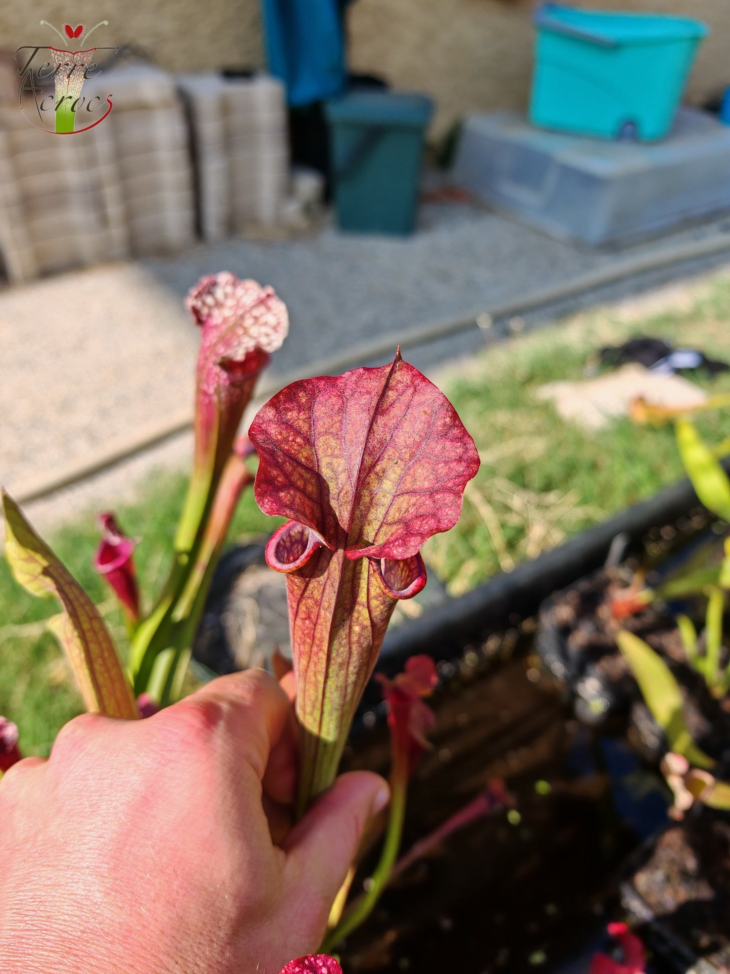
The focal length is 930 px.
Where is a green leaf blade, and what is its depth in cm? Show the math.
Position in the image: (661, 695)
Endpoints: (625, 629), (700, 767)
Apparent size = √((700 - 625)² + (767 - 629)²) = 157 px
Physical size ≈ 7.7 cm
Distance from the camera = focal length · physical size / apparent size = 930 · 7.7 / 157 = 45.6 cm
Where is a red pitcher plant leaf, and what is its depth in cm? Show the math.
Position in the image: (353, 527)
Endpoints: (303, 803), (396, 356)
Apparent size = √((396 - 303)² + (803 - 356)²) = 457 px
Physical size ≈ 12.0 cm
Distance from the camera = focal length · physical size / apparent size = 930 · 12.0 / 457 = 24.4 cm
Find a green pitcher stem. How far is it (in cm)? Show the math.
Position in the image: (384, 863)
Endpoints: (327, 953), (407, 758)
Apparent size = √((407 - 327)² + (953 - 758)²) = 211 px
Physical size ≈ 7.9 cm
Distance from the camera = focal length · physical size / apparent size = 930 · 7.9 / 211 = 34.8 cm
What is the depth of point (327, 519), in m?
0.249
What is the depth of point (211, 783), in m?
0.253
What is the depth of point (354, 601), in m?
0.261
